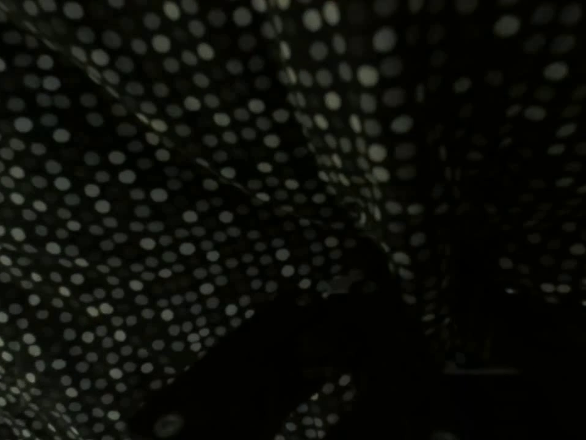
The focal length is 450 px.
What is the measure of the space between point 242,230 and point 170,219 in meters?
0.023

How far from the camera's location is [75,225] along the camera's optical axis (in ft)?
0.484

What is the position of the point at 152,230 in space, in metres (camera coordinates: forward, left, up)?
(0.148, 0.045, -0.003)

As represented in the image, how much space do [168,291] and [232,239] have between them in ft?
0.095

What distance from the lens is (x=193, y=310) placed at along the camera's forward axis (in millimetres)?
156

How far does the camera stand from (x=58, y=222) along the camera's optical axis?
14.8cm

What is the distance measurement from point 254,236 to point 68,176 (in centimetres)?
5.9

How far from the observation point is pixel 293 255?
147 millimetres

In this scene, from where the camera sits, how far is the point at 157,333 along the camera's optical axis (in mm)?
161

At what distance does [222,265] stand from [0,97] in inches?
3.14

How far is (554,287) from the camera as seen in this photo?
13.0cm

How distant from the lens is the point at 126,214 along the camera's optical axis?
146 mm

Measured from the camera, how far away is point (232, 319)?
0.155 metres

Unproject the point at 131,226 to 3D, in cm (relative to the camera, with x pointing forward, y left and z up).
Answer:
(14.7, 5.1, -0.2)

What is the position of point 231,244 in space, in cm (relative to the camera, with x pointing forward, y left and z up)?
(15.0, 2.0, -0.8)

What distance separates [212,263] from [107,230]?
0.034 m

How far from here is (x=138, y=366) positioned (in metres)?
0.166
